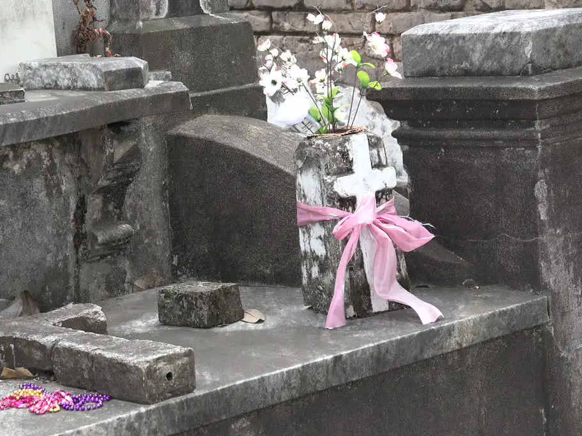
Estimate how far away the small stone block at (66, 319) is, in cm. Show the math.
Opposite edges: (33, 316), (107, 327)
Physical size ≈ 25.0 cm
Size in pixels = √((107 - 33)² + (327 - 316)²) = 75 px
Focal length ≈ 1100 px
Depth = focal length · physical size / size in pixels = 1100 · 25.0 / 75 = 366.7 cm
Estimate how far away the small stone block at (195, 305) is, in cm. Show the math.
Opposite edges: (157, 304), (242, 305)
Physical size ≈ 30.6 cm
Size in pixels = √((242 - 157)² + (305 - 304)²) = 85 px
Depth = focal length · physical size / size in pixels = 1100 · 30.6 / 85 = 396.0 cm
